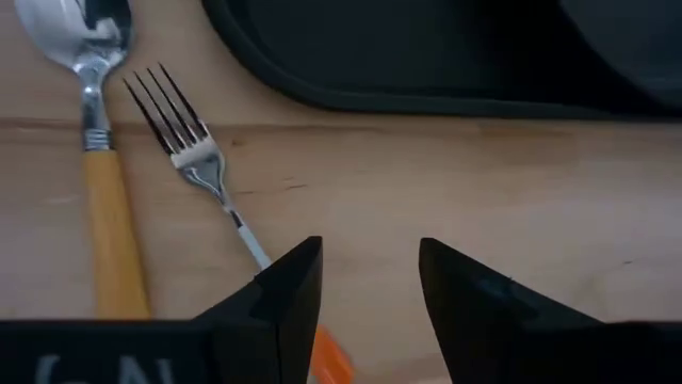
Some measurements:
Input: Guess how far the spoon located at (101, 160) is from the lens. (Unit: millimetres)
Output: 139 mm
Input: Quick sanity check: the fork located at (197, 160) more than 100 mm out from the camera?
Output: yes
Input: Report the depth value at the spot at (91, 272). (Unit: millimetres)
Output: 142 mm
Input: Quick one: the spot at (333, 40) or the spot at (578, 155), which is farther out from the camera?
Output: the spot at (578, 155)
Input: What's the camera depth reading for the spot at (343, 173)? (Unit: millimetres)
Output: 178 mm
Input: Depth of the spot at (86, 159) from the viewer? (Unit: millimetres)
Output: 137 mm
